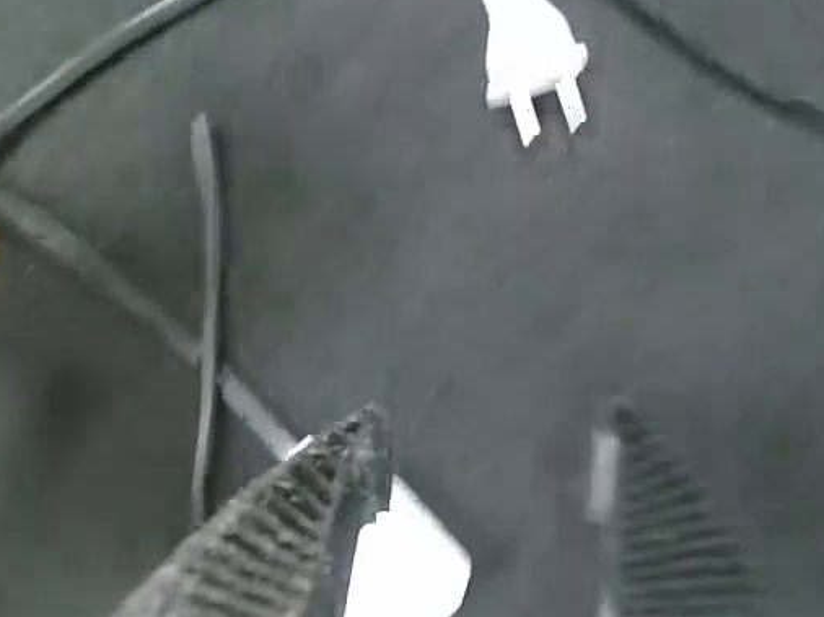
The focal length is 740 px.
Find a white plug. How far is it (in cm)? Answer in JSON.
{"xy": [536, 57], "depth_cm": 19.3}
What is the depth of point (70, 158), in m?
0.198
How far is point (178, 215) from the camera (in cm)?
19.9
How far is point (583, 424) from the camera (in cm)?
20.4
